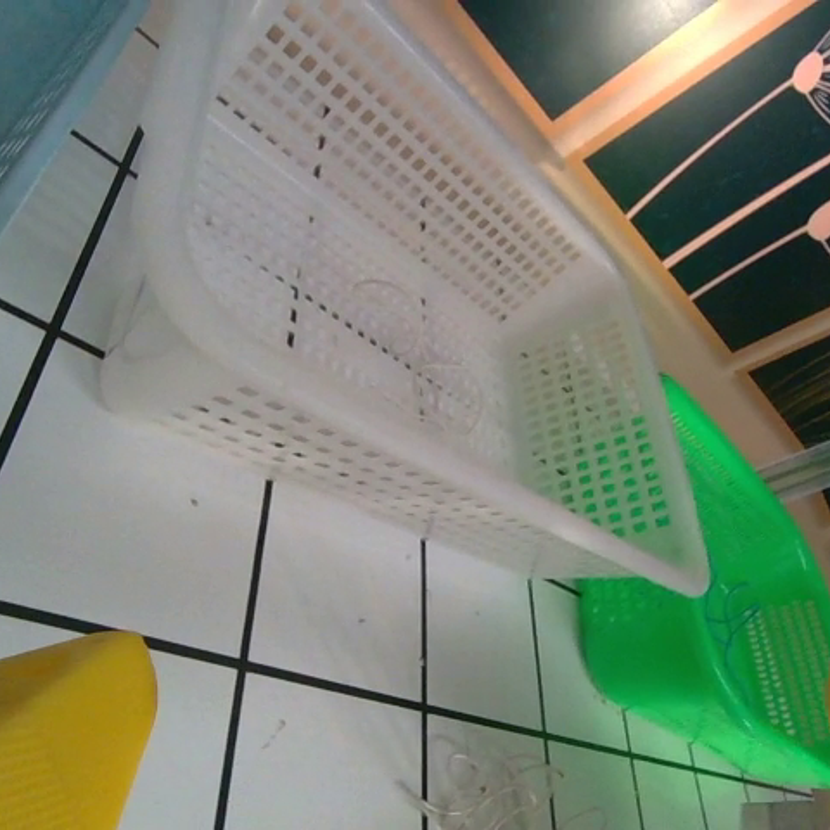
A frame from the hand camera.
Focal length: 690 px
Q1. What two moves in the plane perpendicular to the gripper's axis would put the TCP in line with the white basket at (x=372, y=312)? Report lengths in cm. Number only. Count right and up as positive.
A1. -6.8, -5.4

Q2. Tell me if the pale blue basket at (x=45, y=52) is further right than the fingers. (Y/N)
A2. N

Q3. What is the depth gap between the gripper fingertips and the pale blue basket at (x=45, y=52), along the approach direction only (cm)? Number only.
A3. 25.6

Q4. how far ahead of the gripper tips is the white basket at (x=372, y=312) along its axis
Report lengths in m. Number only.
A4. 0.331

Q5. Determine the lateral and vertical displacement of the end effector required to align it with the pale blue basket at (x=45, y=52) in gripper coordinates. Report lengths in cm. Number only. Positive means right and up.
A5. -18.7, 8.4

